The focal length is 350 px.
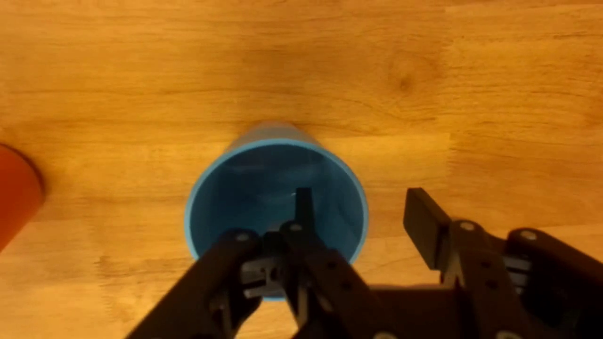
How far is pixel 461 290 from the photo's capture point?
94 millimetres

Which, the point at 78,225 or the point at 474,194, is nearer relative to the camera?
the point at 78,225

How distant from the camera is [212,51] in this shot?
200 mm

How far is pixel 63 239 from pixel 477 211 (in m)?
0.29

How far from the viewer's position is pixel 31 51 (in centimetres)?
19.1

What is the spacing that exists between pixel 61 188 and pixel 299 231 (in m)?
0.18

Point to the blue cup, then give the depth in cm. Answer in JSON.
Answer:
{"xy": [245, 188], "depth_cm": 22.0}

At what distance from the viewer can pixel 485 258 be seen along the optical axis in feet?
0.32

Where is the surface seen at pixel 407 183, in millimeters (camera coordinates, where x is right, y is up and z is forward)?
(73, -9, 243)

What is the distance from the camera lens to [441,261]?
135 millimetres

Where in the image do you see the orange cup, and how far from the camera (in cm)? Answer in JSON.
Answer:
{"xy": [16, 193], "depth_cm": 19.2}

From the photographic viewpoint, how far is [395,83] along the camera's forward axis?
8.55 inches

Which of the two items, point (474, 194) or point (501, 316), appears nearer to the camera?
point (501, 316)

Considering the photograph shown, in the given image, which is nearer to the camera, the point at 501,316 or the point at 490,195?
the point at 501,316

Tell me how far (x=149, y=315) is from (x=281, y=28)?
16.7 centimetres

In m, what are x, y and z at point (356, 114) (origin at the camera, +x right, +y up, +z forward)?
(0.035, 0.036, 0.222)

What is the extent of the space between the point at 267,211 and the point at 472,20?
0.558ft

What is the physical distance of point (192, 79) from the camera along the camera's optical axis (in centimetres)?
20.5

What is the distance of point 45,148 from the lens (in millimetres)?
211
